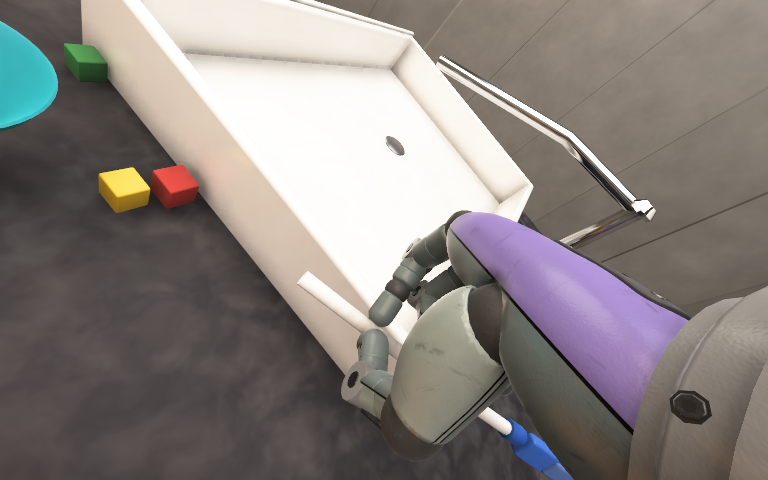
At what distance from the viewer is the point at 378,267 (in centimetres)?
44.2

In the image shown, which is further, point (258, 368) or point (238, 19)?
point (238, 19)

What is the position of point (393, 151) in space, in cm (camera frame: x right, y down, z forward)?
(2.0, -18.6, 63.7)

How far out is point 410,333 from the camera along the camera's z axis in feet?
0.306

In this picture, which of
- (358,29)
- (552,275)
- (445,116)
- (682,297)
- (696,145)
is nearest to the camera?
(552,275)

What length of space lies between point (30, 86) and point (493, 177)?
0.848 metres

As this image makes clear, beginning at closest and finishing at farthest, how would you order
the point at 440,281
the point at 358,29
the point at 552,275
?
the point at 552,275
the point at 440,281
the point at 358,29

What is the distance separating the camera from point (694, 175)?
1257mm

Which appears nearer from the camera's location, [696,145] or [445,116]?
[445,116]

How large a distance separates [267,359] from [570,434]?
0.304m

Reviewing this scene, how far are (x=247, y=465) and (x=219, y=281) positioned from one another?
0.548 feet

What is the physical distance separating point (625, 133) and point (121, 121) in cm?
168.9

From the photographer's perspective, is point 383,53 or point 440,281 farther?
point 383,53

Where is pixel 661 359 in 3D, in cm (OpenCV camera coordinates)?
(4.3, 1.8, 4.7)

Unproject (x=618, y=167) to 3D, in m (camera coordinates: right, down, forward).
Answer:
(1.061, -0.328, 1.372)

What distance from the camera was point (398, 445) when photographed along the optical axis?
92mm

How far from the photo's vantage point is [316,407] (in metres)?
0.309

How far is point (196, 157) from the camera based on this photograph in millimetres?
319

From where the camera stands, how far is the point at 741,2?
40.49 inches

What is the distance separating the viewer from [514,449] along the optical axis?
0.194 metres

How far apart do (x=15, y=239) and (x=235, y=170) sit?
168 millimetres

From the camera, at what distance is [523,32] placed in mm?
1351

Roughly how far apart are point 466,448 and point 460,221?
0.403 metres
